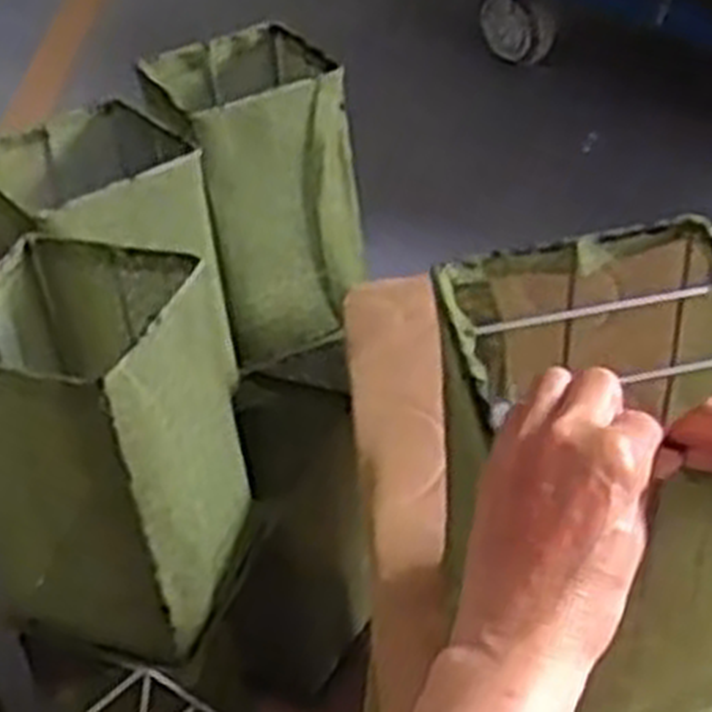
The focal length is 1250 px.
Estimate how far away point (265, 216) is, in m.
1.04
